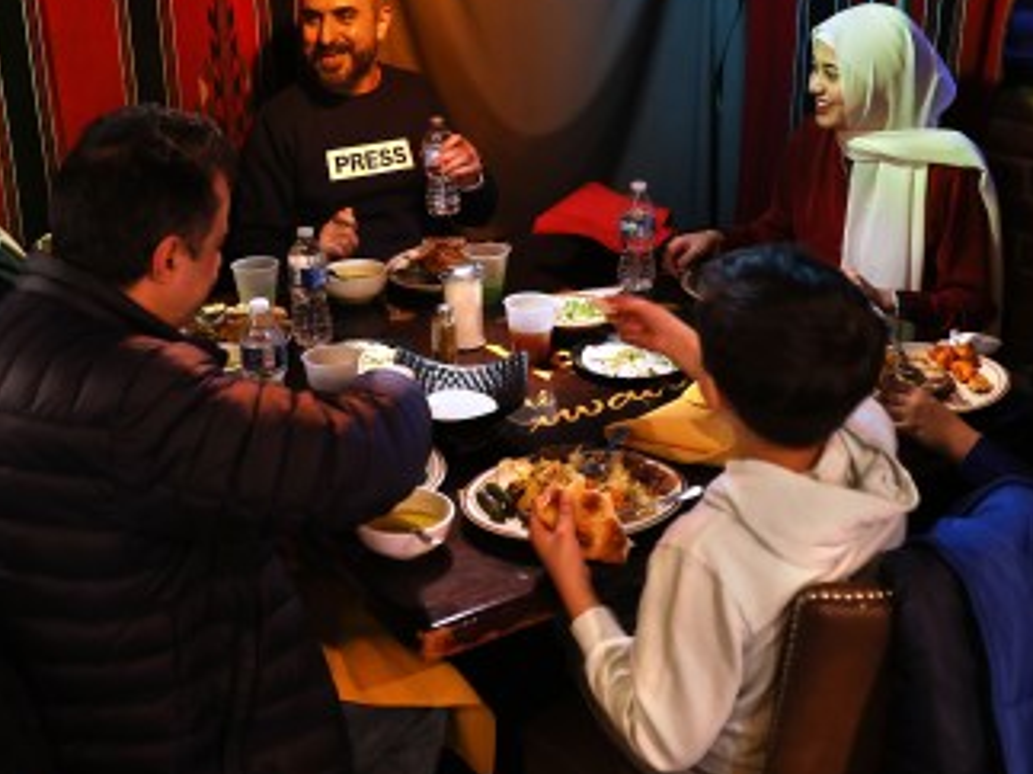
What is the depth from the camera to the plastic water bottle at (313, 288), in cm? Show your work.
Opposite edges: (301, 227), (314, 347)
True size parallel to the image plane ≈ 26.7 cm
Size in the image = √((314 − 301)² + (347 − 227)²) = 121 px
Focal length ≈ 1280 px
Distance = focal length × true size ÷ size in the image = 1280 × 26.7 ÷ 121 = 282.4 cm
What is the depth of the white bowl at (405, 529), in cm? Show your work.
Opposite edges: (369, 551), (449, 498)
True size parallel to the image plane ≈ 15.3 cm
Size in the image = √((449 − 369)² + (551 − 498)²) = 96 px
Distance = focal length × true size ÷ size in the image = 1280 × 15.3 ÷ 96 = 204.0 cm
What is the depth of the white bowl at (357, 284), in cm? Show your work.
Opposite edges: (326, 281), (388, 281)
True size parallel to the image plane ≈ 15.1 cm
Size in the image = 388 − 326 = 62 px
Distance = focal length × true size ÷ size in the image = 1280 × 15.1 ÷ 62 = 311.7 cm
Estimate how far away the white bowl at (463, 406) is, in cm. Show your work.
Opposite edges: (427, 406), (498, 406)
True size parallel to the image plane ≈ 13.5 cm
Size in the image = 498 − 427 = 71 px
Distance = focal length × true size ÷ size in the image = 1280 × 13.5 ÷ 71 = 243.4 cm
